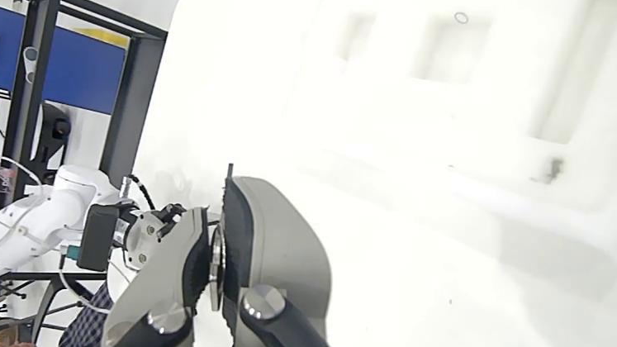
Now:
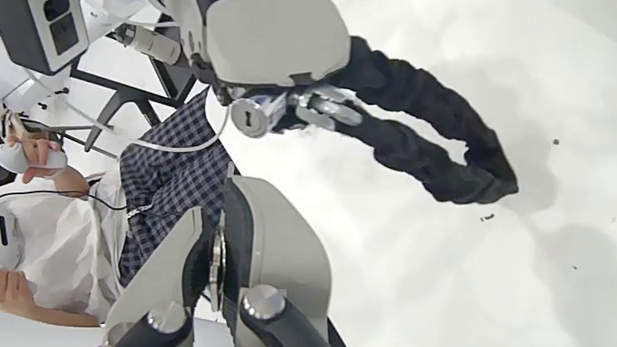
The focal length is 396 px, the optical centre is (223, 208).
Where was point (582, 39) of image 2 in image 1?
[317, 179]
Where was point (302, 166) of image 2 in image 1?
hidden
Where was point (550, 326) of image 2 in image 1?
out of view
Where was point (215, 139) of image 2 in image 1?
hidden
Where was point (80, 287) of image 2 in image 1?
out of view
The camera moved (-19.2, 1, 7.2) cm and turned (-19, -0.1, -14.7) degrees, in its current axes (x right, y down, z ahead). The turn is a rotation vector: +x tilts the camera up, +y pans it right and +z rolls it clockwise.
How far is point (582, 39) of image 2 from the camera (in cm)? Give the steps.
Match in image 1: (317, 179)
Lens distortion: too large to triangulate
Estimated depth ≈ 31.3 cm
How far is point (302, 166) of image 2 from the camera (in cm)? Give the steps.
Match in image 1: hidden, so can't triangulate
Estimated depth ≈ 54.9 cm
